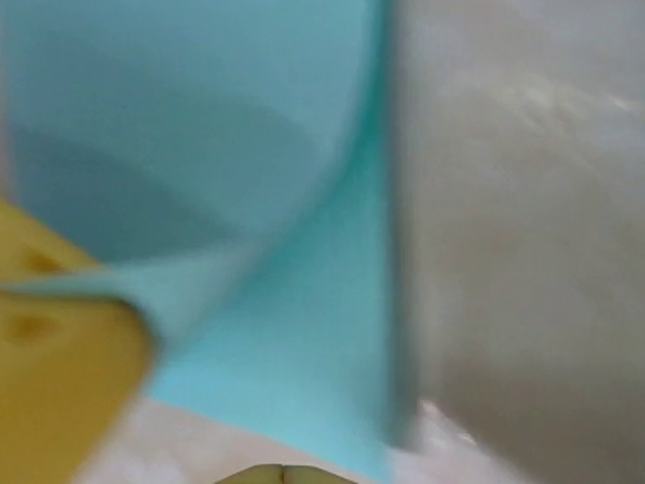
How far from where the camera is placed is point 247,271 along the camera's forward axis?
116 millimetres

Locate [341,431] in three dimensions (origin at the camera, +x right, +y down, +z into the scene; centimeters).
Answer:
(0.3, 3.3, 11.6)

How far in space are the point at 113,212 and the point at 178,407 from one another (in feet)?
0.144

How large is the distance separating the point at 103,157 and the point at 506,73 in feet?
0.278

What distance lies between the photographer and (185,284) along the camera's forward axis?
3.77 inches

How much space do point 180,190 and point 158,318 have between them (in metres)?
0.039

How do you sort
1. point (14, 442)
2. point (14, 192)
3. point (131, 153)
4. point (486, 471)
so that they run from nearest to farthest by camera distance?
point (14, 442)
point (486, 471)
point (131, 153)
point (14, 192)

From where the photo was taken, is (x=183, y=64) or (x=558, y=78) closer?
(x=558, y=78)

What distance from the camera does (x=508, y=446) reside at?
0.330 ft

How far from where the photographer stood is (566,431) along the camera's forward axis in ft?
0.312

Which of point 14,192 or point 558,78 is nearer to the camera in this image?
point 558,78

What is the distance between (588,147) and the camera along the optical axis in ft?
0.285

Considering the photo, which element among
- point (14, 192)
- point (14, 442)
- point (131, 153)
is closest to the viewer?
point (14, 442)

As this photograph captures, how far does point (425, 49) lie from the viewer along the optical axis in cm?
9.6

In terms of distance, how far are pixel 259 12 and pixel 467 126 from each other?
0.041 meters

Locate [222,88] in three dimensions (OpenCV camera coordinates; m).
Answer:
(-0.018, -0.027, 0.117)

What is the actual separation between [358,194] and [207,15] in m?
0.042

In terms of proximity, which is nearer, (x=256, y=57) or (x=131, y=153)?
(x=256, y=57)

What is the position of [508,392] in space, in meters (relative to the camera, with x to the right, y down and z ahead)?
(0.027, 0.022, 0.099)

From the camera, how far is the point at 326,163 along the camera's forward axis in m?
0.108

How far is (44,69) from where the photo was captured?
0.467ft

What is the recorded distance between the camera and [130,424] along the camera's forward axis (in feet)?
0.490
